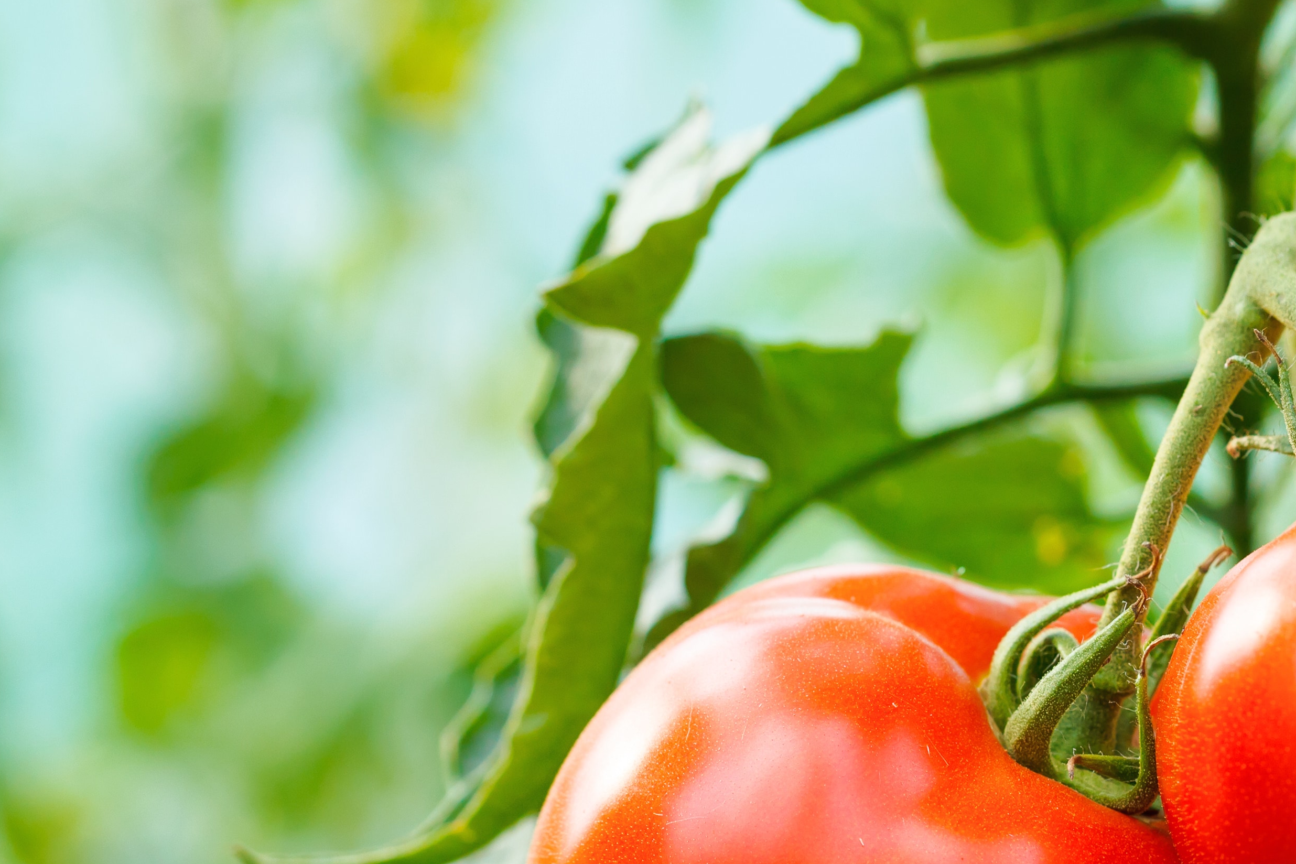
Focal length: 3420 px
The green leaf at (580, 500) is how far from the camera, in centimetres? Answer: 38.8
